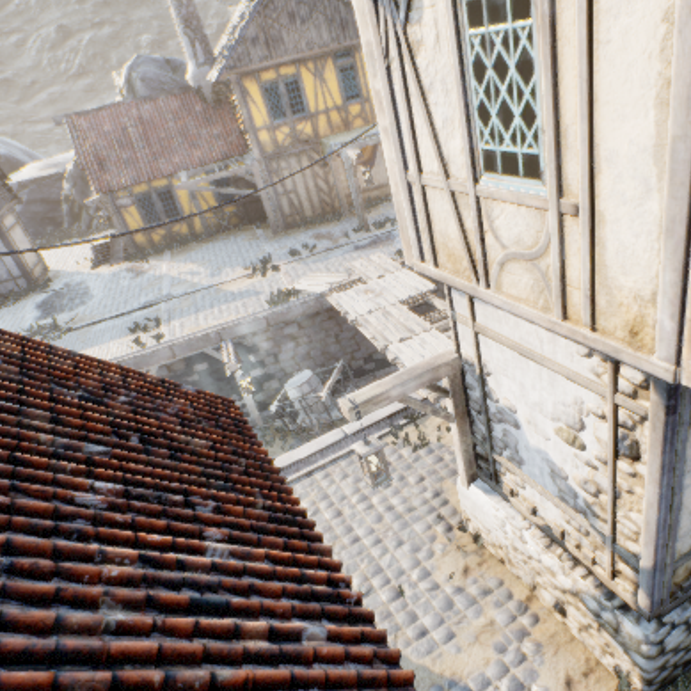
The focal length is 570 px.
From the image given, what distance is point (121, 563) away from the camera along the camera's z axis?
3.25 metres

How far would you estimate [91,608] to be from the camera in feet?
9.29

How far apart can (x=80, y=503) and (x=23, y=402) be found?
1.37 meters

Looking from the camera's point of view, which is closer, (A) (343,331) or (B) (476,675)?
(B) (476,675)

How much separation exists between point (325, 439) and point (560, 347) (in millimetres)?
6539

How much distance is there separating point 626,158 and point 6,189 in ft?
99.4

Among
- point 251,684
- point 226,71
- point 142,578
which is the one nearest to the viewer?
point 251,684

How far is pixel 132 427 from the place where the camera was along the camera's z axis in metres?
5.02

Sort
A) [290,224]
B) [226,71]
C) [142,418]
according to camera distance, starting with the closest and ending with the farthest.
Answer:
[142,418], [226,71], [290,224]

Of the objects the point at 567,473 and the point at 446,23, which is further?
the point at 567,473

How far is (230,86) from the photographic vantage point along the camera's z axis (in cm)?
2341

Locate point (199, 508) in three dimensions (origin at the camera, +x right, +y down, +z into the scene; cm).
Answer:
(-106, 123, 421)

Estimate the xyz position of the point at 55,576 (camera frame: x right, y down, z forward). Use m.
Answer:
(-1.46, 1.19, 2.93)

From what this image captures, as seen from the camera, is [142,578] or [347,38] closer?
[142,578]

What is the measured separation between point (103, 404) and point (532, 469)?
14.6 feet

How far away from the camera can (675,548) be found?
476 cm

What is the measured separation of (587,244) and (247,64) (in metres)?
21.6

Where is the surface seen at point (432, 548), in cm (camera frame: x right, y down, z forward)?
(128, 298, 790)

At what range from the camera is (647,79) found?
3.11 metres

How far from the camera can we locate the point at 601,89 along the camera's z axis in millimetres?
3407

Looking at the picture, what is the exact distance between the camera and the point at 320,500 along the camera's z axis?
9.49 metres

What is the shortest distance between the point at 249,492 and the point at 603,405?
10.2 ft

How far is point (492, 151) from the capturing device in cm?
454
